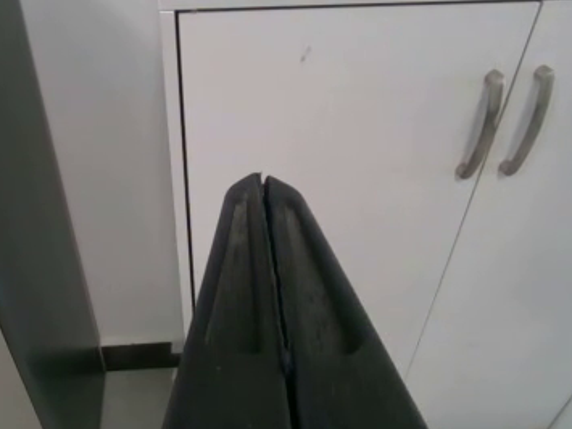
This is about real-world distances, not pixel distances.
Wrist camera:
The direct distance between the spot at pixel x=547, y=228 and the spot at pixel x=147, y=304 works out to 45.5 centimetres.
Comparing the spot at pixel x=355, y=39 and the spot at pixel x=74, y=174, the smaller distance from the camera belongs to the spot at pixel x=355, y=39.
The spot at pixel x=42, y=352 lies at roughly 44.1 centimetres from the camera.
